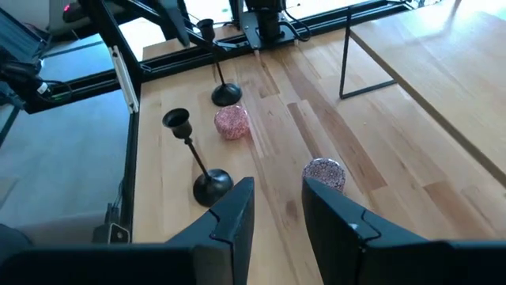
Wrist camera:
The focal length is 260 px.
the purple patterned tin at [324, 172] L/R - right
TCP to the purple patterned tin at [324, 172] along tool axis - 244 mm
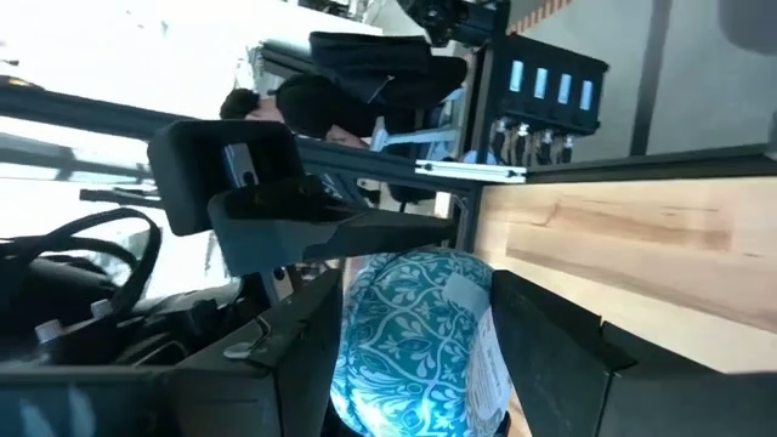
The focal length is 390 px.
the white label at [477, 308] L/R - right
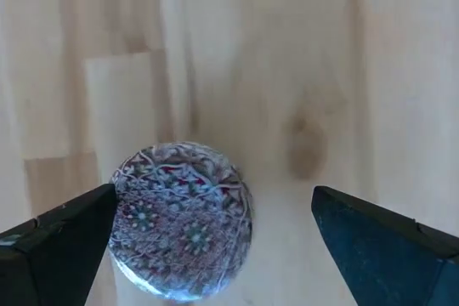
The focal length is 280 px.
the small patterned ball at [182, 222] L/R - left
